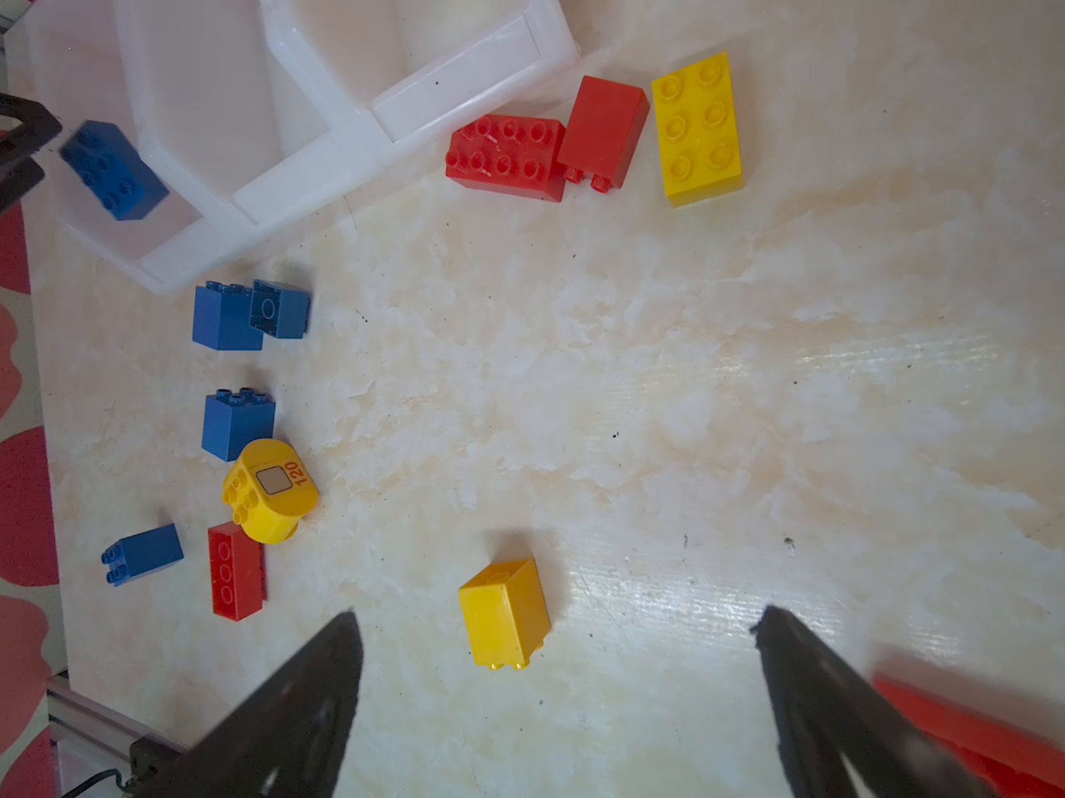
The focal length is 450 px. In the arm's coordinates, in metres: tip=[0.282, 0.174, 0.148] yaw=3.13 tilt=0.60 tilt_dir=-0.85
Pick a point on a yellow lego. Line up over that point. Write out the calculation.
Yellow lego: at (702, 170)
Going straight down, the gripper lands at: (674, 491)
Error right in the picture ~ 0.013 m
Error up in the picture ~ 0.136 m
Picture right, in the arm's axes = (cos(yaw), sin(yaw)) = (cos(3.13), sin(3.13)) = (-1.000, 0.012)
Picture up, in the arm's axes = (-sin(yaw), cos(yaw)) = (-0.012, -1.000)
Move = error right * picture right + error up * picture up = 0.013 * (-1.000, 0.012) + 0.136 * (-0.012, -1.000) = (-0.015, -0.136) m
Target = tip + move = (0.282, 0.174) + (-0.015, -0.136) = (0.267, 0.038) m
Distance to move = sqrt((-0.015)**2 + (-0.136)**2) = 0.137 m
Lined up to begin with (within 0.02 m)? 0.137 >= 0.02, so no
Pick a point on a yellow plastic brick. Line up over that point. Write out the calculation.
Yellow plastic brick: at (267, 491)
Going straight down, the gripper lands at: (674, 491)
Error right in the picture ~ -0.264 m
Error up in the picture ~ -0.022 m
Picture right, in the arm's axes = (cos(yaw), sin(yaw)) = (cos(3.13), sin(3.13)) = (-1.000, 0.012)
Picture up, in the arm's axes = (-sin(yaw), cos(yaw)) = (-0.012, -1.000)
Move = error right * picture right + error up * picture up = -0.264 * (-1.000, 0.012) + (-0.022) * (-0.012, -1.000) = (0.264, 0.019) m
Target = tip + move = (0.282, 0.174) + (0.264, 0.019) = (0.546, 0.193) m
Distance to move = sqrt(0.264**2 + 0.019**2) = 0.265 m
Lined up to begin with (within 0.02 m)? 0.265 >= 0.02, so no
